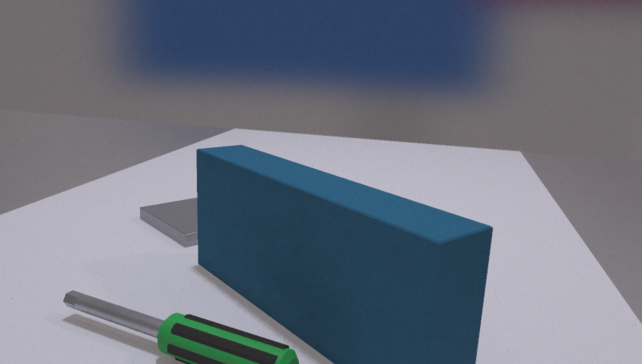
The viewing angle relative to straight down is 76 deg.
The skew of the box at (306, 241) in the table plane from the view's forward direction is 39 deg.
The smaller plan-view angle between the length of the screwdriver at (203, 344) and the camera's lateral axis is 26 deg.
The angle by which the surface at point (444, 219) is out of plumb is 90 deg.
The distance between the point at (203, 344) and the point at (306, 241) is 0.071 m.
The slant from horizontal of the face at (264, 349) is 6 deg.
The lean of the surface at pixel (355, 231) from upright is 0 deg.
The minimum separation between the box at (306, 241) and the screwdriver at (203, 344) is 0.023 m.
